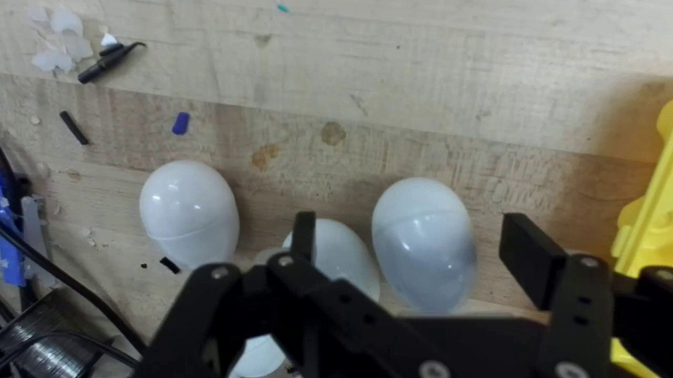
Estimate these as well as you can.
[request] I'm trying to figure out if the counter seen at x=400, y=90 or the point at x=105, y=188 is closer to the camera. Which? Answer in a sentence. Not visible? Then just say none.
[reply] The counter seen at x=400, y=90 is in front.
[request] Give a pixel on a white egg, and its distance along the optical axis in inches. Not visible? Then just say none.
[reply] x=424, y=246, 6.2 inches
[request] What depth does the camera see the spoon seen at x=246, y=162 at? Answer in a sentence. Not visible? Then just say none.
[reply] none
